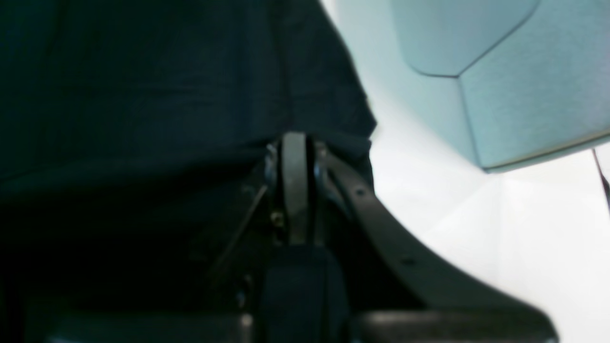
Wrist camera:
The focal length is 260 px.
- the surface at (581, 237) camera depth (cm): 25.0
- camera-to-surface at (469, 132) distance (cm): 24.7
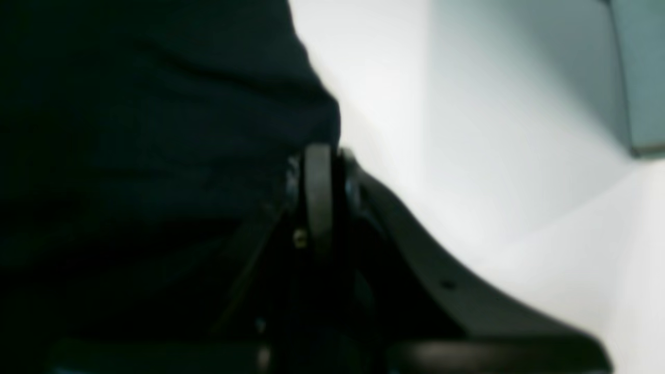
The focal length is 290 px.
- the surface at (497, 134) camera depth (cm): 15.4
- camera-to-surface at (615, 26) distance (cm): 16.5
